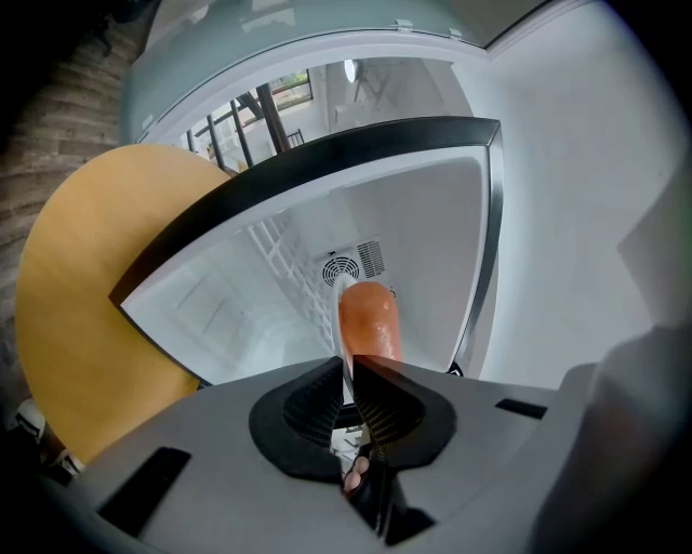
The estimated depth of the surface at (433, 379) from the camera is 6.7 centimetres.
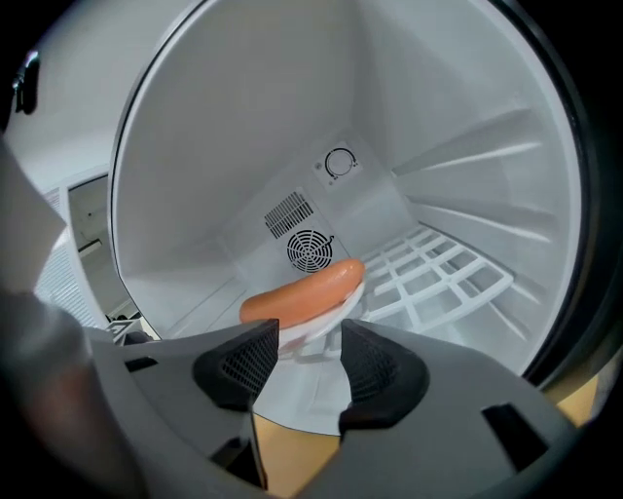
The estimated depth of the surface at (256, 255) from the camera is 29.5 centimetres.
